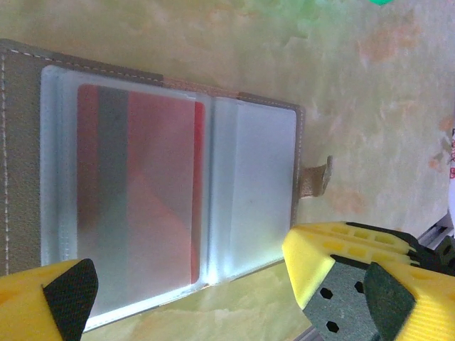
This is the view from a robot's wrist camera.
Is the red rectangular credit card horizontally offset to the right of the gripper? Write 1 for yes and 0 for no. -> 0
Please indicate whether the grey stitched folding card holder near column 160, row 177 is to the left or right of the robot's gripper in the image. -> left
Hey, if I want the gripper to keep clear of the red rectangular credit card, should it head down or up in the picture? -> down
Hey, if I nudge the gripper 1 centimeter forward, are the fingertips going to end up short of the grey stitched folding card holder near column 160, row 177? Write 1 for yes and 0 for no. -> 1
